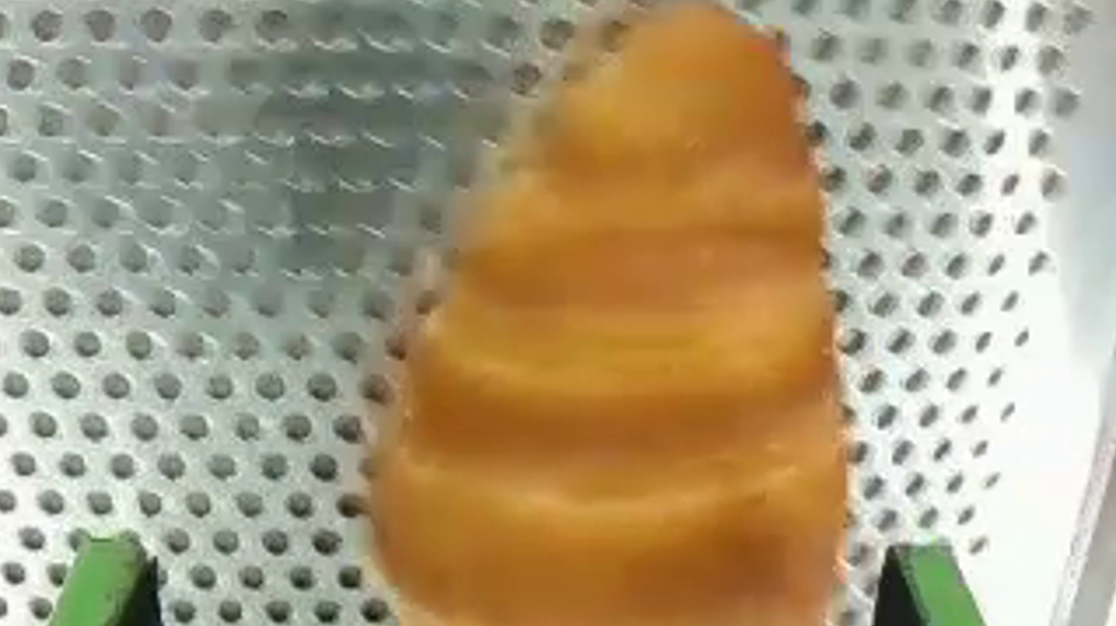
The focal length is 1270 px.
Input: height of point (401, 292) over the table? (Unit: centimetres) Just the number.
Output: 0.0
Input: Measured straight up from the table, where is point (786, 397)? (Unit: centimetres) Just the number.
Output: 4.0
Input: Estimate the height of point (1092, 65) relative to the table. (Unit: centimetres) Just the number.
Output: 0.0
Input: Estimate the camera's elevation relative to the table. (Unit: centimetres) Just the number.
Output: 18.0
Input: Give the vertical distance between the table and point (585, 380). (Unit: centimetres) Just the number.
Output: 3.8
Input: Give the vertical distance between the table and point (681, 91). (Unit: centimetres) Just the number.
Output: 2.6
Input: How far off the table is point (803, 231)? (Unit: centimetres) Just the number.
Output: 3.0
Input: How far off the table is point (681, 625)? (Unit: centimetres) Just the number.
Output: 5.0
